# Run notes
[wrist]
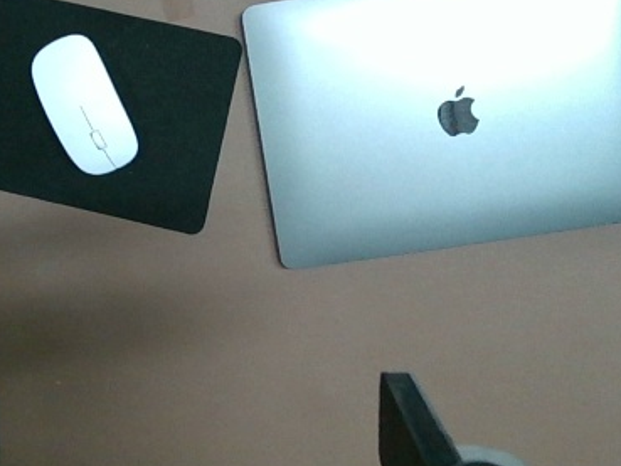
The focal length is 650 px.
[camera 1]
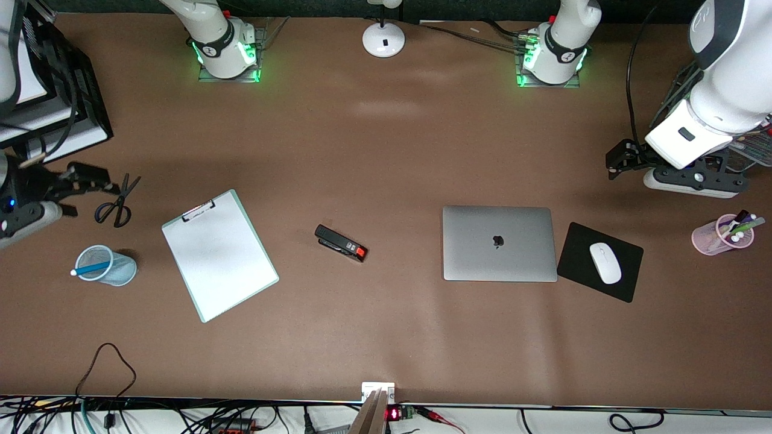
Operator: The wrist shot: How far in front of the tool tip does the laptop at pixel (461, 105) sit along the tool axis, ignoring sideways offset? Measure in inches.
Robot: 13.6 inches
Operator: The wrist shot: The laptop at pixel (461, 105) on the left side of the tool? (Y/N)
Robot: N
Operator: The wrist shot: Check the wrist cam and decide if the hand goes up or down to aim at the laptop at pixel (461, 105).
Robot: up
